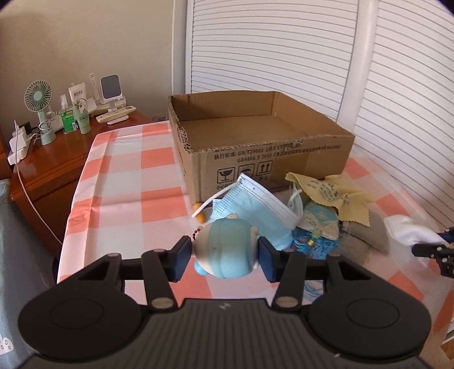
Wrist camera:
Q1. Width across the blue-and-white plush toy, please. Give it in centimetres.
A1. 4.0

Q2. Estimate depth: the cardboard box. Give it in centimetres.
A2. 38.5

